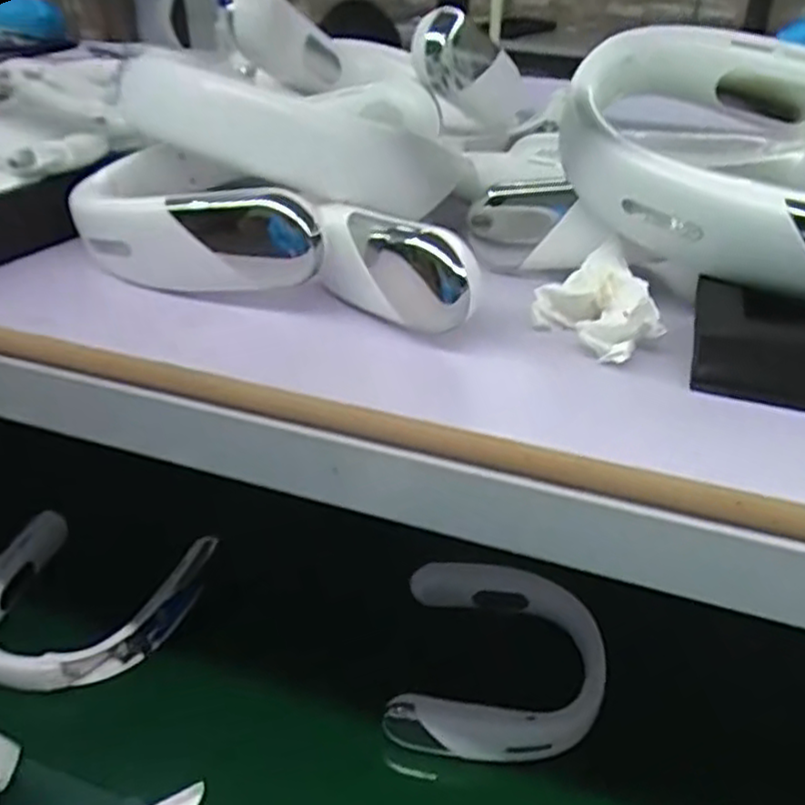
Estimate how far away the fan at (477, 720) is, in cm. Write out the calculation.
Endpoints: (386, 705), (602, 704)
Physical span ≈ 21.0 cm
Span in the image = √((602 − 386)² + (705 − 704)²) = 216 px
Focal length ≈ 730 px
Distance from the camera = focal length × physical span ÷ span in the image = 730 × 21.0 ÷ 216 = 71.0 cm
